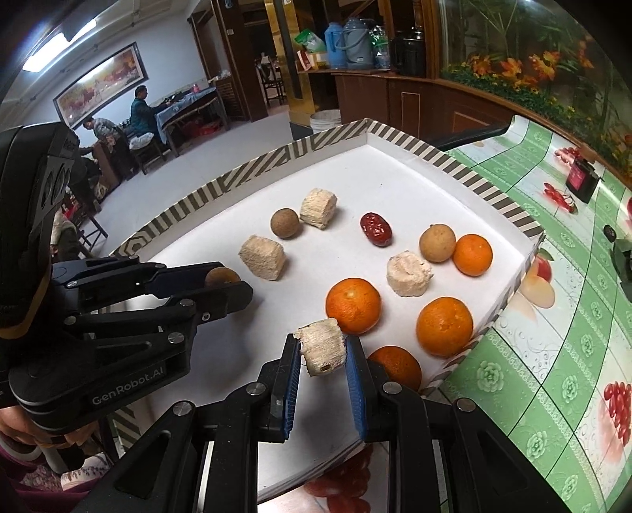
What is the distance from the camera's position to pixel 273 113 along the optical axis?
118.64 inches

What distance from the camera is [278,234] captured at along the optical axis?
184mm

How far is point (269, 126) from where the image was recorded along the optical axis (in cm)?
261.0

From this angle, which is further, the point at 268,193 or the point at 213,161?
the point at 213,161

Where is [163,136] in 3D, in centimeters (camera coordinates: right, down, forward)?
(-213.1, -199.1, 241.1)

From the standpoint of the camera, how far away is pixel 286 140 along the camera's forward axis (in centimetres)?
218.5

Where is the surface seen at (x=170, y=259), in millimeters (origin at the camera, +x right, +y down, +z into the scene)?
(-138, -20, 196)

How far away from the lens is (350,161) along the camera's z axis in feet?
0.792

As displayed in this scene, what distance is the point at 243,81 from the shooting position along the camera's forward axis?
239.7 centimetres

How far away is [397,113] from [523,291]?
4.360 feet

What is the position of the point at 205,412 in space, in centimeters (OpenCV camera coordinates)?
(-3.9, 4.6, 6.9)

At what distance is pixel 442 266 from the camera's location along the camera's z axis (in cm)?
16.1

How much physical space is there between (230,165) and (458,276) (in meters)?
2.373

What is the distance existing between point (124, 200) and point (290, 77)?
2.507 m

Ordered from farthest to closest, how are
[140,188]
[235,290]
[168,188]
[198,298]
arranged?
1. [140,188]
2. [168,188]
3. [235,290]
4. [198,298]

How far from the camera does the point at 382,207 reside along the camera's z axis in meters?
0.200

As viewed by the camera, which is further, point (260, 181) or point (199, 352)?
point (260, 181)

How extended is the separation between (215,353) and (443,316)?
0.461 ft

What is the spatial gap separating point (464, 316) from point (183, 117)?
3756 millimetres

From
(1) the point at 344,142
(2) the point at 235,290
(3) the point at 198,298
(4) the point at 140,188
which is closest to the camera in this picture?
(3) the point at 198,298

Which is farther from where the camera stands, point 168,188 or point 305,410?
point 168,188

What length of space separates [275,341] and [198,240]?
0.411ft

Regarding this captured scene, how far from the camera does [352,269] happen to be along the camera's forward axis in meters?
0.169
